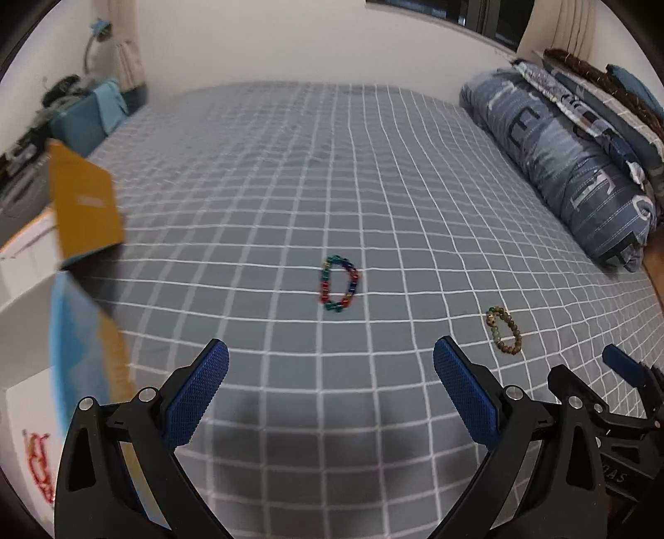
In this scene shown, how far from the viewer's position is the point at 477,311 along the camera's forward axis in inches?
11.01

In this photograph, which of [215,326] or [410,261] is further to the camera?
[410,261]

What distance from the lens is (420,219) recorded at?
0.40 meters

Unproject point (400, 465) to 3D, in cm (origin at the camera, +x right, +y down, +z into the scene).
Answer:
(6.2, 16.9, 17.0)

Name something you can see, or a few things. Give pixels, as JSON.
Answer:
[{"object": "white open box", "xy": [23, 287]}, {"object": "rolled blue patterned duvet", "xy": [560, 166]}]

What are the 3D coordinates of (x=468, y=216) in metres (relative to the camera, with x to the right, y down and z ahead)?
(0.261, -0.105, 0.424)

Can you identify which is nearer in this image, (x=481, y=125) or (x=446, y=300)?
(x=446, y=300)

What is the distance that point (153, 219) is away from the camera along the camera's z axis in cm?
35.0

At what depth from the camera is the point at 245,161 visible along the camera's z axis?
0.49 m

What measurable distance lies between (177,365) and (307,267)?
0.614 ft

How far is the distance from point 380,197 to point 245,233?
0.24 meters

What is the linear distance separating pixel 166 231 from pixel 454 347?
39.5cm

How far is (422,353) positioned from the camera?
24.1 cm

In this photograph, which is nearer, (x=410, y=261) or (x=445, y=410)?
(x=445, y=410)

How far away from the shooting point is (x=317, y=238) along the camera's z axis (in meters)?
0.34

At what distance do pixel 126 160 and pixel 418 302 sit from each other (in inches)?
31.47

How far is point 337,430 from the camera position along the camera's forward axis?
0.19 metres

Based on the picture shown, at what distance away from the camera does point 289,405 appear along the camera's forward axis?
0.20 metres
